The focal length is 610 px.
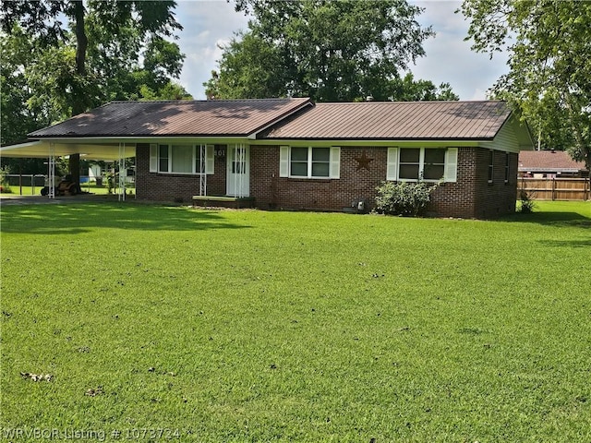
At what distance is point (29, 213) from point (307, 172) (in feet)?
32.0

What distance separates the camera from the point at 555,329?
19.7 feet

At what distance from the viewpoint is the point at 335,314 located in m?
6.44

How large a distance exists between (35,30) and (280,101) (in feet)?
42.1

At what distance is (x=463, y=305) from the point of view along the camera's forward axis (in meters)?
6.95

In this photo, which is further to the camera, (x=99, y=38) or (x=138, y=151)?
(x=99, y=38)

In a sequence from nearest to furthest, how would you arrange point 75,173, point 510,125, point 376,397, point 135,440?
point 135,440, point 376,397, point 510,125, point 75,173

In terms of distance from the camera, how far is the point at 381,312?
6.54 meters

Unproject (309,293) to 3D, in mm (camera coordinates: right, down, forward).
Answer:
(174, 872, 7438)

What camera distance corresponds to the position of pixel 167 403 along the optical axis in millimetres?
4051

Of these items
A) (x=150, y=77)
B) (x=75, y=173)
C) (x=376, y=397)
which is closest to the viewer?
(x=376, y=397)

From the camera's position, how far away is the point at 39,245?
10883mm

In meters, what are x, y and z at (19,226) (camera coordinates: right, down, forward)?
(-6.35, 0.12, 14.07)

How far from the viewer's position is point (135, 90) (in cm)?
5603

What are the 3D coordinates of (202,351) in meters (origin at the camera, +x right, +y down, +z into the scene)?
(-0.78, 1.08, 5.11)

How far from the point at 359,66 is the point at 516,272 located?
1571 inches

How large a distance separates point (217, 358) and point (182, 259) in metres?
4.92

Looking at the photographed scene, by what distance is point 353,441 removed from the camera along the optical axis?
3.62 m

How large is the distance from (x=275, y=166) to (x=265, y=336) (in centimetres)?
1798

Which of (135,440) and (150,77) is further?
(150,77)

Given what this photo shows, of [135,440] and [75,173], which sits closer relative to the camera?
[135,440]

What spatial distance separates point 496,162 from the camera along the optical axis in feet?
73.3

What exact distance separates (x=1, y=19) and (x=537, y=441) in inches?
1216
